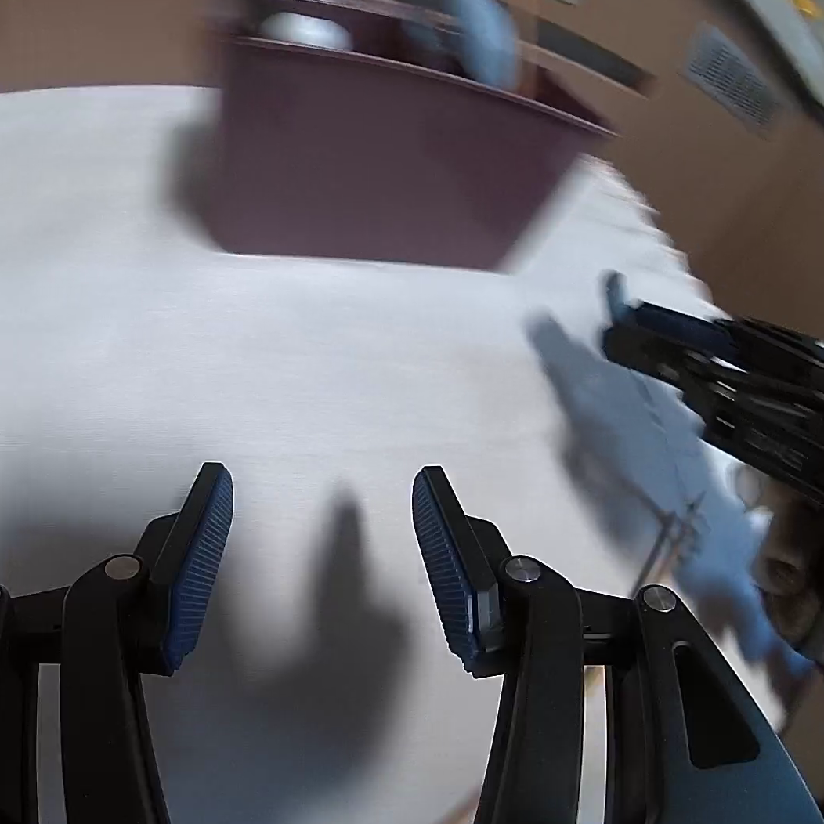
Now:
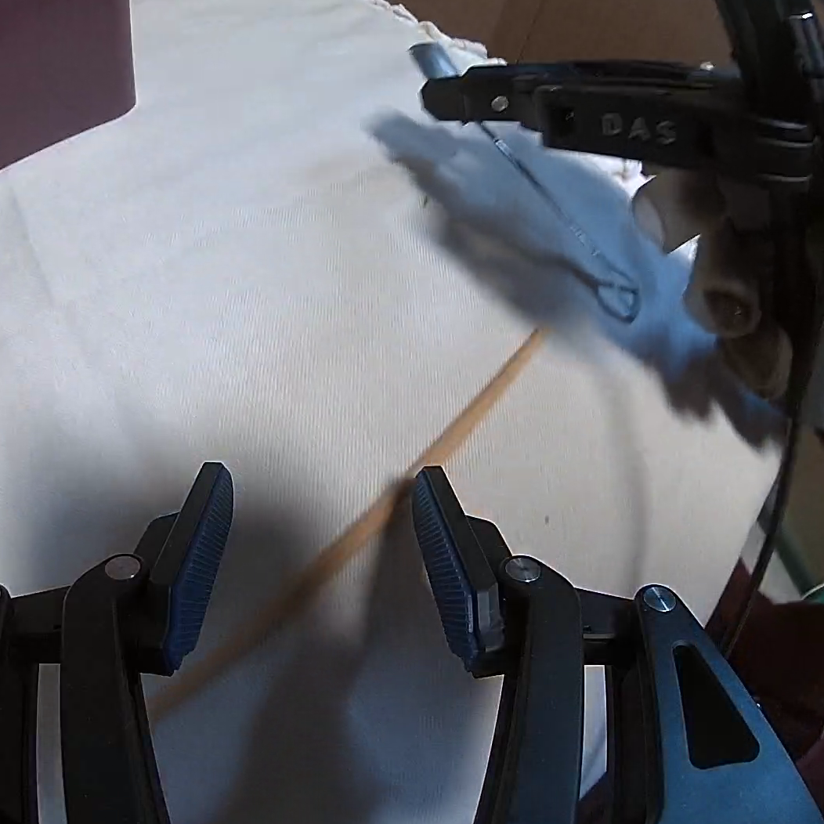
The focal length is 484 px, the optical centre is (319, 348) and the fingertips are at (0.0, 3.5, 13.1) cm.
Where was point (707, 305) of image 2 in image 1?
[767, 568]
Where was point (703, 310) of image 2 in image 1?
[763, 572]
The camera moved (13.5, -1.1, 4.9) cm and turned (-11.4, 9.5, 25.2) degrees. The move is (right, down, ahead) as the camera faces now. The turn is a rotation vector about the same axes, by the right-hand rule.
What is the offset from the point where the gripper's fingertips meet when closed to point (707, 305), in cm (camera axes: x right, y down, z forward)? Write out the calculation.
Same point in image 1: (767, 568)
Lens distortion: too large to triangulate
Estimated depth ≈ 14.5 cm
Right of the camera ≈ 15.4 cm
Down from the camera ≈ -1.7 cm
From the fingertips = (right, down, depth) - fingertips = (15.4, -1.7, 14.5) - (0.0, 3.5, 13.1) = (15.4, -5.2, 1.4) cm
Would the fingertips close on that exact spot? no
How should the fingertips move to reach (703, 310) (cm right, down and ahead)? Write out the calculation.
Same point in image 1: (763, 572)
Lens distortion: too large to triangulate
Estimated depth ≈ 14.9 cm
Right of the camera ≈ 15.5 cm
Down from the camera ≈ -1.5 cm
From the fingertips = (right, down, depth) - fingertips = (15.5, -1.5, 14.9) - (0.0, 3.5, 13.1) = (15.5, -5.0, 1.8) cm
Would the fingertips close on that exact spot? no
